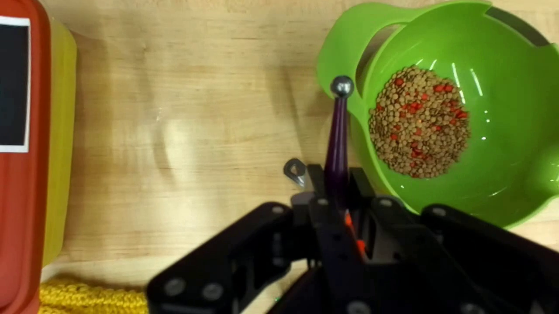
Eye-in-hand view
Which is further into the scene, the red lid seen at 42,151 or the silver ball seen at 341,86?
red lid
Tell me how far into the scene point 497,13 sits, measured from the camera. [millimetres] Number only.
262
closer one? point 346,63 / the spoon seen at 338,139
spoon seen at 338,139
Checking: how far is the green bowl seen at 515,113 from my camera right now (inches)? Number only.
11.9
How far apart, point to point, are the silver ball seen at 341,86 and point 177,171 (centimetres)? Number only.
20.2
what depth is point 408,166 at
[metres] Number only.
0.327
